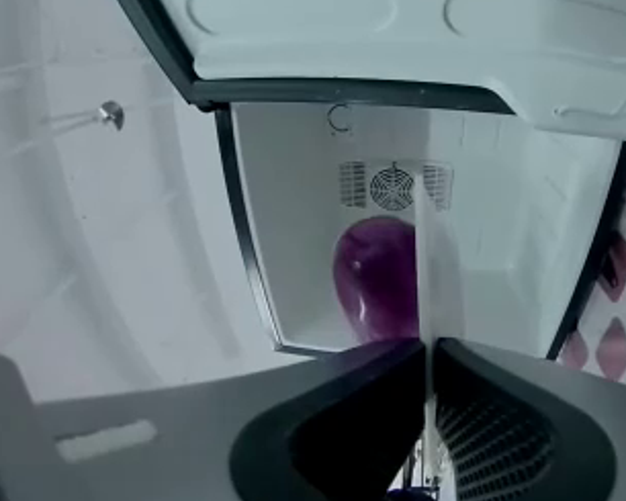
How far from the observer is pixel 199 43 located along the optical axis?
0.23 meters

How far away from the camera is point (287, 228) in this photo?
492mm

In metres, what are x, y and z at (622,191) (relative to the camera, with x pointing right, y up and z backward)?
(0.351, 0.058, -0.232)

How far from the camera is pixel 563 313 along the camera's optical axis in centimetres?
35.7

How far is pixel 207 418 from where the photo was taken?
68mm

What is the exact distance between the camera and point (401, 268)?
4.89 inches

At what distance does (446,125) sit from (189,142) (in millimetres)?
2972

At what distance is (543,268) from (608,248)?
132 mm

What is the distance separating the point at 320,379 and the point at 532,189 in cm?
53.7

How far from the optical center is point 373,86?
21.8cm

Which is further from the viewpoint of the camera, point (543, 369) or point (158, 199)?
point (158, 199)

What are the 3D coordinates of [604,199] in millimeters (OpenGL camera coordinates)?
(330, 49, -246)

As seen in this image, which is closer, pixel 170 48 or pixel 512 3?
pixel 512 3

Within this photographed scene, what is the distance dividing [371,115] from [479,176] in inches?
8.85

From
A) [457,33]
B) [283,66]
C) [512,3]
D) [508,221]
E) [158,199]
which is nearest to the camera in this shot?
[512,3]

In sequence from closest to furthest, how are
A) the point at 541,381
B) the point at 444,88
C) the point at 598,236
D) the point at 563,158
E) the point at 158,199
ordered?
1. the point at 541,381
2. the point at 444,88
3. the point at 598,236
4. the point at 563,158
5. the point at 158,199

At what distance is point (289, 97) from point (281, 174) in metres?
0.20

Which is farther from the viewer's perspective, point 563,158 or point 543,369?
point 563,158

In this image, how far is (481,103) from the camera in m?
0.19

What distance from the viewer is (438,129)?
18.17 inches

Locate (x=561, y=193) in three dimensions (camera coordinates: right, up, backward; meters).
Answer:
(0.352, 0.075, -0.342)

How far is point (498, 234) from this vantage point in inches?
20.82

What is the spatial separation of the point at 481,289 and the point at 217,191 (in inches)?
109.08
